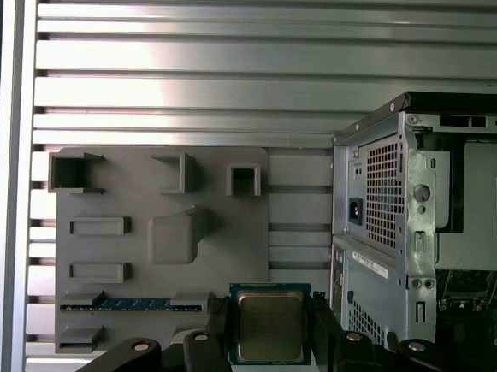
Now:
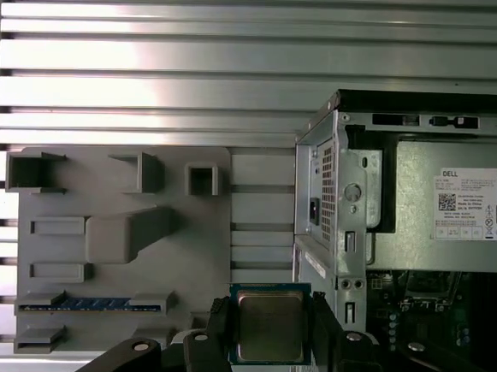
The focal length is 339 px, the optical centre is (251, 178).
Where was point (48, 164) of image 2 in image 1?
[85, 165]
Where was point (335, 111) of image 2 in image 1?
[402, 113]
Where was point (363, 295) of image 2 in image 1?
[433, 294]
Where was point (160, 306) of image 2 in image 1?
[201, 306]
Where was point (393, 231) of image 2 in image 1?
[460, 231]
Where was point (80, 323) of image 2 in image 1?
[119, 323]
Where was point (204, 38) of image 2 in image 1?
[240, 39]
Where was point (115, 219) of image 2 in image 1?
[179, 220]
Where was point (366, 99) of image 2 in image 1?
[435, 101]
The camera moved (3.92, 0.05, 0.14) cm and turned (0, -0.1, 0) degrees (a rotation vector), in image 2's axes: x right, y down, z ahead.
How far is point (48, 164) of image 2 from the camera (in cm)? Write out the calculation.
In image 1: (85, 165)
Lens distortion: small
Without the rotation = (85, 165) rotated by (0, 0.1, 0) degrees = (86, 165)
Disparity in x = 86 - 48 = 38 px
Pixels from centre = 86 - 251 = -165 px
Depth = (focal length * move right - pixels from centre * move ahead) / disparity = (339 * 3.92 - (-165) * 0.14) / 38 = (1328.88 - (-23.1)) / 38 = 1351.98 / 38 = 35.6 cm
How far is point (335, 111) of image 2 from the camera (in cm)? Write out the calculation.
In image 1: (402, 113)
Lens distortion: small
Without the rotation = (402, 113) rotated by (0, 0.1, 0) degrees = (403, 113)
Disparity in x = 403 - 335 = 68 px
Pixels from centre = 403 - 251 = 152 px
Depth = (focal length * move right - pixels from centre * move ahead) / disparity = (339 * 3.92 - 152 * 0.14) / 68 = (1328.88 - 21.28) / 68 = 1307.6 / 68 = 19.2 cm
